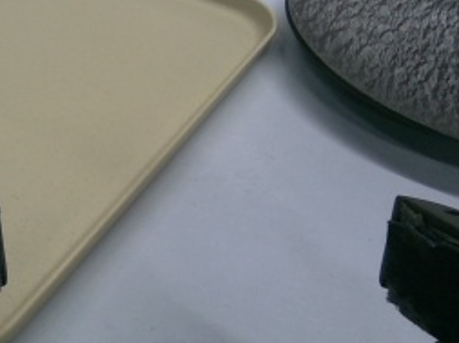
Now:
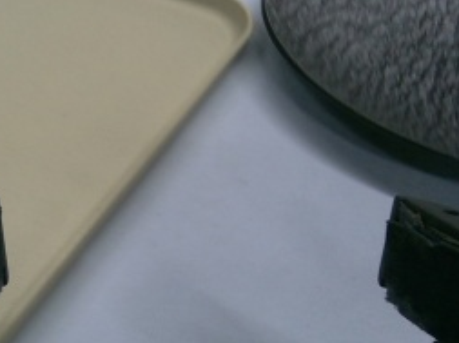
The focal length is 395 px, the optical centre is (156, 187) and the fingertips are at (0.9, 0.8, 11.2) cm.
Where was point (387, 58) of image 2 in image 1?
[395, 61]
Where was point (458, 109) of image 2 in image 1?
[458, 105]
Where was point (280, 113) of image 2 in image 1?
[301, 102]
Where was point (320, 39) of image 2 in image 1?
[337, 40]
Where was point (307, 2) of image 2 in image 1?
[324, 8]
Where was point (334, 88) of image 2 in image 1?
[352, 79]
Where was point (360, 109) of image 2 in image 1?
[375, 97]
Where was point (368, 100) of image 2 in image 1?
[382, 92]
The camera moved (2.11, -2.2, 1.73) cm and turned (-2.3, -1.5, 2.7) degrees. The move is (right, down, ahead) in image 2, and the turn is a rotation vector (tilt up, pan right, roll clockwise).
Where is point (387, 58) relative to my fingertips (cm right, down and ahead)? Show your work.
Same point in image 1: (395, 61)
Lens distortion: small
Without the rotation = (395, 61) rotated by (2.3, 1.5, -2.7) degrees = (406, 29)
Shift in y = 29 - 58 = -29 px
Pixels from centre = 29 - 187 = -158 px
Depth = (focal length × move down - pixels from centre × move ahead) / shift = (395 × (-2.2) - (-158) × 1.73) / (-29) = (-869 - (-273.34)) / (-29) = -595.66 / (-29) = 20.5 cm
Right of the camera ≈ 12.1 cm
Down from the camera ≈ -6.8 cm
Offset = (right, down, depth) - fingertips = (12.1, -6.8, 20.5) - (0.9, 0.8, 11.2) = (11.2, -7.6, 9.3) cm
Would closing now pinch that exact spot? no
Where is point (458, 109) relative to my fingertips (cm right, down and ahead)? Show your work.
Same point in image 1: (458, 105)
Lens distortion: small
Without the rotation = (458, 105) rotated by (2.3, 1.5, -2.7) degrees = (473, 72)
Shift in y = 72 - 109 = -37 px
Pixels from centre = 72 - 187 = -115 px
Depth = (focal length × move down - pixels from centre × move ahead) / shift = (395 × (-2.2) - (-115) × 1.73) / (-37) = (-869 - (-198.95)) / (-37) = -670.05 / (-37) = 18.1 cm
Right of the camera ≈ 14.0 cm
Down from the camera ≈ -3.6 cm
Offset = (right, down, depth) - fingertips = (14.0, -3.6, 18.1) - (0.9, 0.8, 11.2) = (13.1, -4.4, 6.9) cm
Would closing now pinch that exact spot? no
